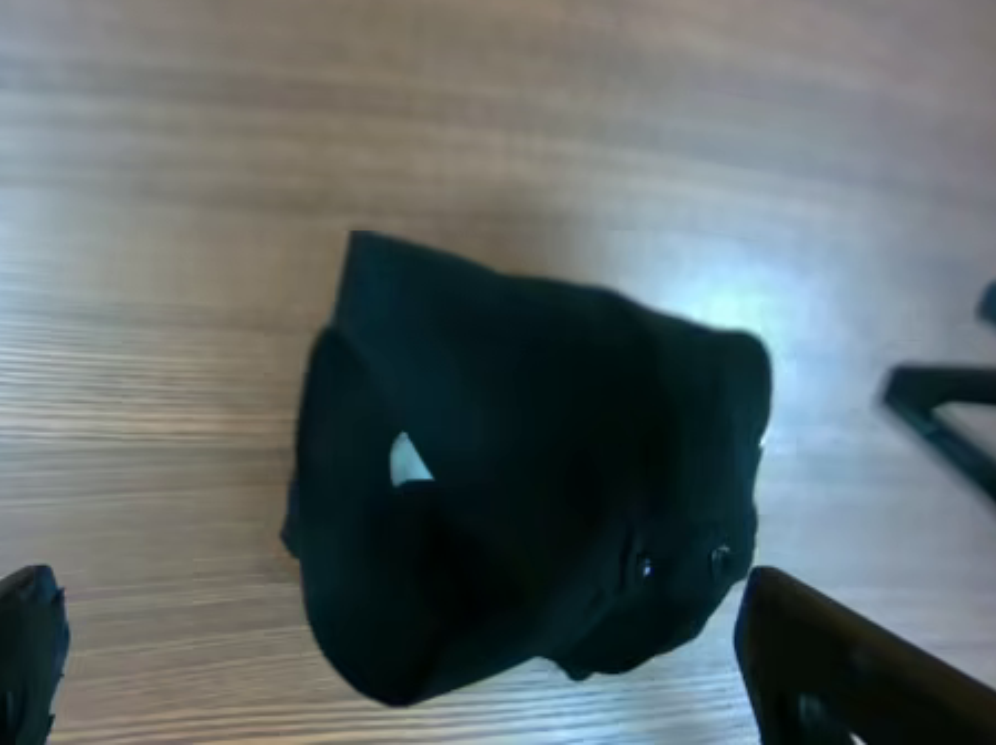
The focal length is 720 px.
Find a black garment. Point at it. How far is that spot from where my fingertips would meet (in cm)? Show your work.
Where the fingertips would meet: at (401, 602), depth ~ 9.5 cm
Black garment: at (580, 409), depth ~ 28.7 cm
Ahead = object depth - fingertip depth = 28.7 - 9.5 = 19.2 cm
Right of the fingertips ~ 6.9 cm
Down from the fingertips ~ -0.9 cm
Total distance = sqrt(ahead**2 + right**2 + down**2) = sqrt(19.2**2 + 6.9**2 + (-0.9)**2) = 20.4 cm
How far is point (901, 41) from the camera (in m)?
0.41
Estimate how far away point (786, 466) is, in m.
0.41
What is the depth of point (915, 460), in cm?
43.5
